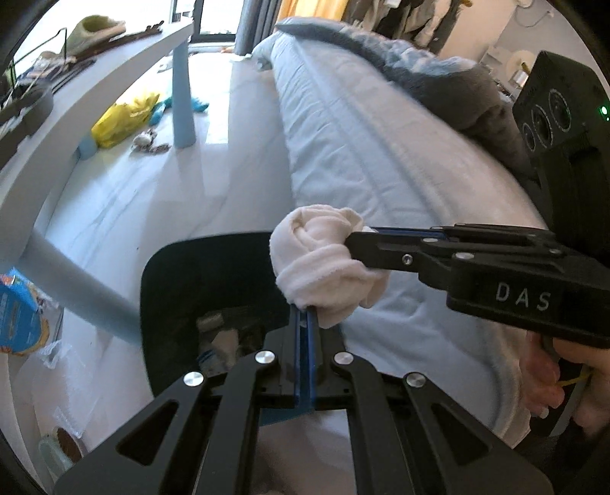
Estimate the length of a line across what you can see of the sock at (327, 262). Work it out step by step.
True size ≈ 5.9 cm
Edges: (299, 207), (352, 312)
Size in pixels = √((352 - 299)² + (312 - 207)²) = 118 px
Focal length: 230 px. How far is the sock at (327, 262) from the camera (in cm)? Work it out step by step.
Distance from the camera = focal length · true size / size in pixels = 230 · 5.9 / 118 = 11.5 cm
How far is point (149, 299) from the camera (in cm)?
22.9
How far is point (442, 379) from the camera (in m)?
0.139
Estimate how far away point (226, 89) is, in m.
0.954
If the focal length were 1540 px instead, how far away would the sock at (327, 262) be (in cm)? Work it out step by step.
Distance from the camera = focal length · true size / size in pixels = 1540 · 5.9 / 118 = 77.0 cm
